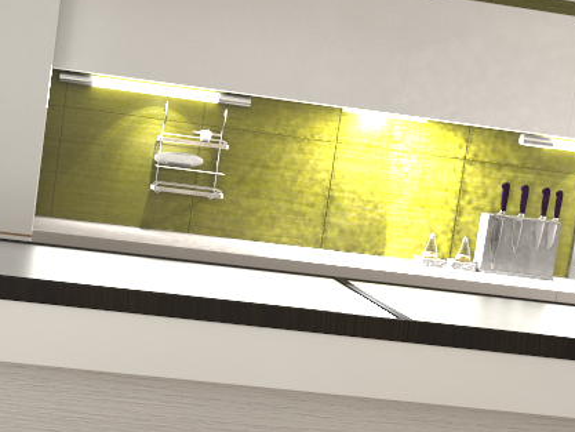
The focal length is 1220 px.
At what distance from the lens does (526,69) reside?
177 inches

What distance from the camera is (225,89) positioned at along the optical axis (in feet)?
14.0

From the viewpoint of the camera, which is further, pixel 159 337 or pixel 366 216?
pixel 366 216

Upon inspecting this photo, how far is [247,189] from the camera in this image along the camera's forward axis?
4652mm

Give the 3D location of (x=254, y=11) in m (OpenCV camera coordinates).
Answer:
(-0.12, -0.70, 4.25)

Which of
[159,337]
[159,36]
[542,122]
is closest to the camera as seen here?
[159,337]

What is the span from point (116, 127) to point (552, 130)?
62.6 inches

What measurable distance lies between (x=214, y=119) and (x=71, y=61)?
2.22 ft

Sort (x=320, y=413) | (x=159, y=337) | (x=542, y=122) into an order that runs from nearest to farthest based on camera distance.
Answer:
1. (x=159, y=337)
2. (x=320, y=413)
3. (x=542, y=122)

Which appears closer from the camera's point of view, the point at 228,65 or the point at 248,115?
the point at 228,65

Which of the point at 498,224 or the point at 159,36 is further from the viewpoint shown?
the point at 498,224

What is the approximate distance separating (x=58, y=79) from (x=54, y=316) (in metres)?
1.89

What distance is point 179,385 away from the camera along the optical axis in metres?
3.02

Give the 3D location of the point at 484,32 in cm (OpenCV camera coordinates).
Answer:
(70, -65, 444)

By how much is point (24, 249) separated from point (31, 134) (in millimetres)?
876

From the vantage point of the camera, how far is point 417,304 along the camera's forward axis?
10.6 ft

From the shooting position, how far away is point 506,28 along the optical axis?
4454 mm

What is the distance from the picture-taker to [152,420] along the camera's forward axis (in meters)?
3.02

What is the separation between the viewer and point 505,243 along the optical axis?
4.74m

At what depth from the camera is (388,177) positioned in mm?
4767

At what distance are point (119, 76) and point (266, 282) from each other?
135 cm

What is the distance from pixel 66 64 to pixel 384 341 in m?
1.76

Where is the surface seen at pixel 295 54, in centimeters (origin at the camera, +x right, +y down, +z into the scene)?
(3, -56, 430)
